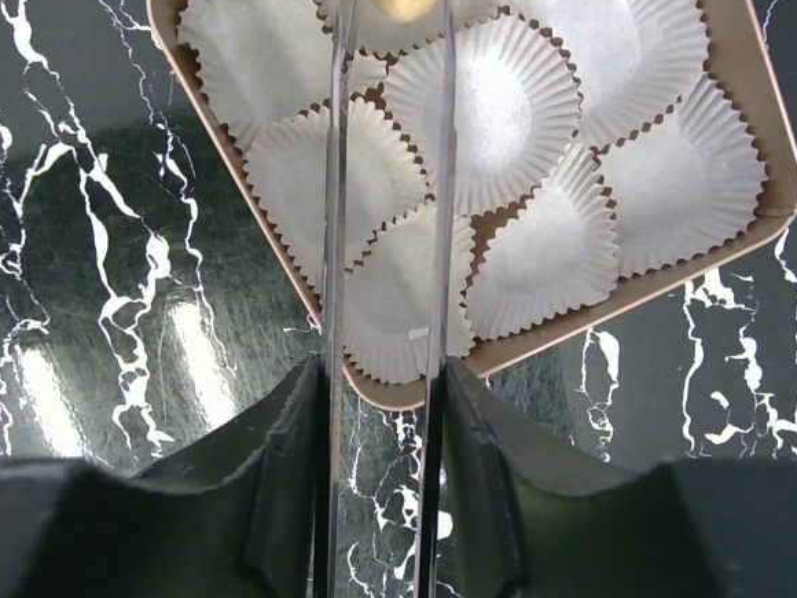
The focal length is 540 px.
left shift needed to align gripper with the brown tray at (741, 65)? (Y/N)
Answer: N.
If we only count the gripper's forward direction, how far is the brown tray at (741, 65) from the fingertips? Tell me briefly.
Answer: 110 mm in the pointing direction.
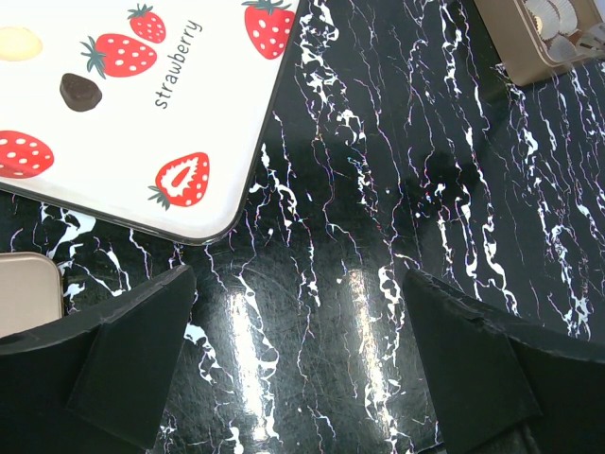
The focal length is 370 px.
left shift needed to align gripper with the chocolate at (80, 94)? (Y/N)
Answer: Y.
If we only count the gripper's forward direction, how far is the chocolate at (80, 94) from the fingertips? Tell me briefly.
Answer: 224 mm in the pointing direction.
